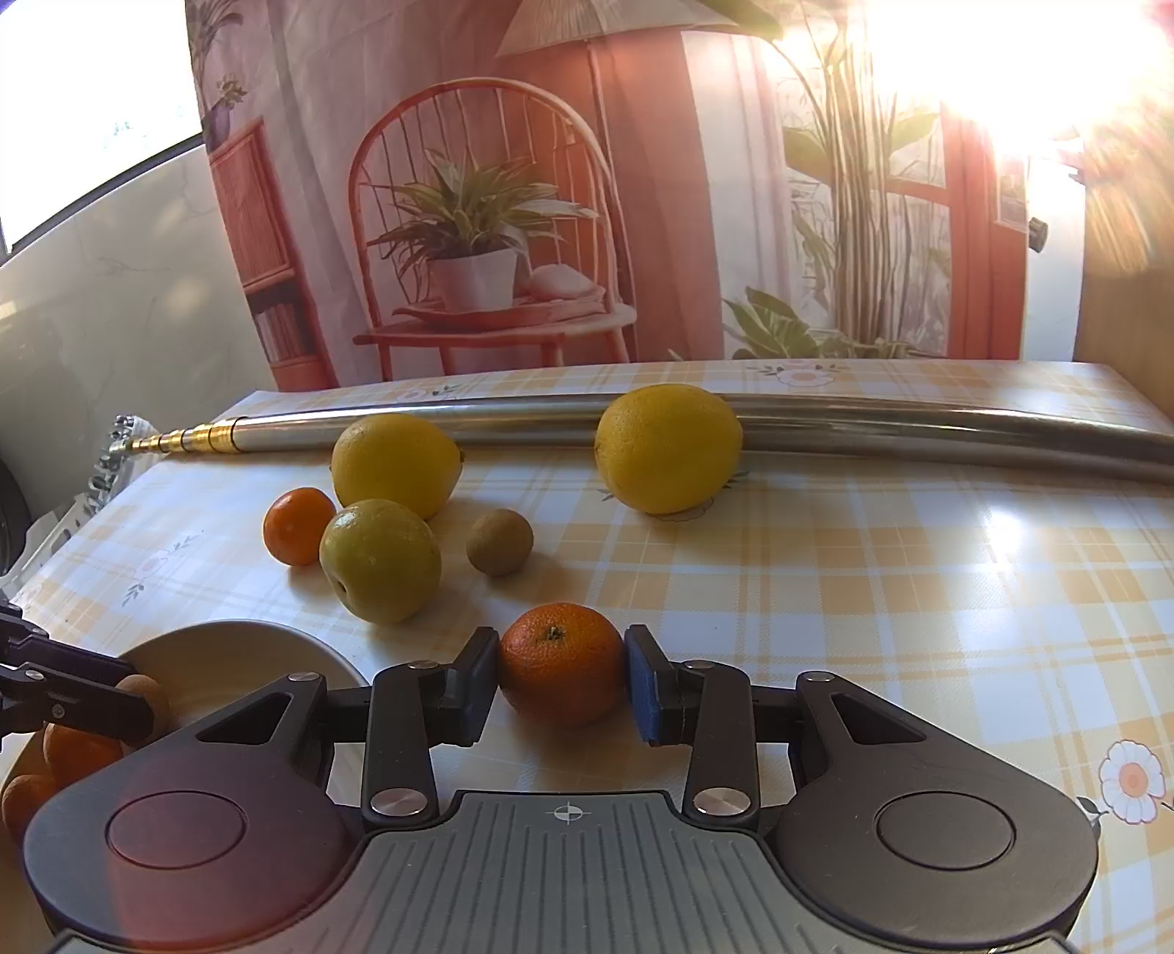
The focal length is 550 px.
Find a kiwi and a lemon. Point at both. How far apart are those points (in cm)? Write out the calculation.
Kiwi: pixel (499, 544), depth ≈ 21.2 cm
Lemon: pixel (666, 442), depth ≈ 20.6 cm
Offset in the image plane ≈ 7.5 cm
Depth offset = 21.2 - 20.6 = 0.6 cm
Distance = √(offset in the image plane² + depth offset²) = √(7.5² + 0.6²) = 7.5 cm
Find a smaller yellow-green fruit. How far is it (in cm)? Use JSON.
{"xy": [376, 555], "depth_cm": 18.6}
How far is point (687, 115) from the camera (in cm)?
48.2
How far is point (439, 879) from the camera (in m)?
0.044
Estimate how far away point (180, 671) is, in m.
0.173
